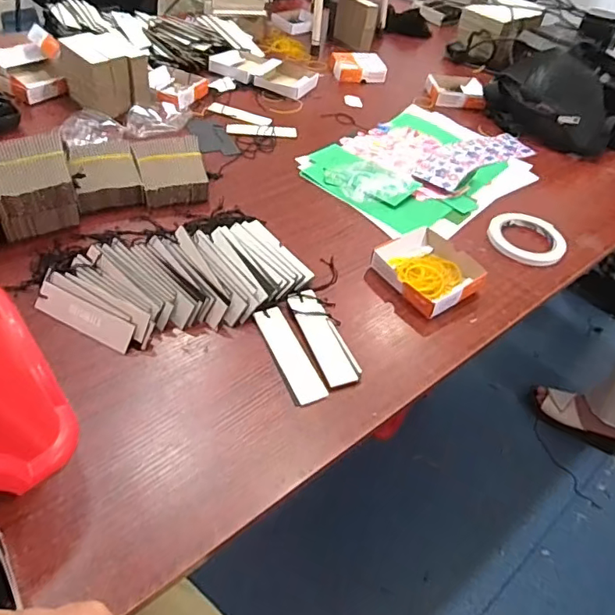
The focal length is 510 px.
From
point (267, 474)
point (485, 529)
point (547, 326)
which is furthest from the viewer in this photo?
point (547, 326)

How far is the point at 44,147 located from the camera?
64.4 centimetres

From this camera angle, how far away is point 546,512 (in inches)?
50.56

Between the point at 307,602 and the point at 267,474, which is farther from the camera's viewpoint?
the point at 307,602

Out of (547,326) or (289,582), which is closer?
(289,582)

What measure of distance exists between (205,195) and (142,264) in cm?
18.1

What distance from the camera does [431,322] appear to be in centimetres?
62.3

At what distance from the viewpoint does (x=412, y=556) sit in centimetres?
117.1

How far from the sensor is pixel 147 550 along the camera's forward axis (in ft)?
1.38

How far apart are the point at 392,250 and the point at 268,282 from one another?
17.9cm

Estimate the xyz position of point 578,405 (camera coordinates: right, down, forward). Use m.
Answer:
(0.706, 0.245, 1.398)

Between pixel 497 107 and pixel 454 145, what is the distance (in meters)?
0.20

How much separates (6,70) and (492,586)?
1.41 m

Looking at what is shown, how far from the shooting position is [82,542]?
1.372 feet

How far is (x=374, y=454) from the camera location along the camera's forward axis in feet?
4.34

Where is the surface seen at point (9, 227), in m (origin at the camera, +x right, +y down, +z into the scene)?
(-0.374, -0.102, 0.611)

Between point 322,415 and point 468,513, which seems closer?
point 322,415

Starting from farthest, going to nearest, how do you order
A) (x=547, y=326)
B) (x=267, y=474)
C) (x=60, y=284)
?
(x=547, y=326), (x=60, y=284), (x=267, y=474)

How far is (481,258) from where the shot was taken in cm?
72.0

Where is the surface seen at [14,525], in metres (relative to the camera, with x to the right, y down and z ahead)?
(-0.235, 0.171, 0.420)

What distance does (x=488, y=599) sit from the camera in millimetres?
1141

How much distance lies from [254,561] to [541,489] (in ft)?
2.35

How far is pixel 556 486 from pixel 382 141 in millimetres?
968
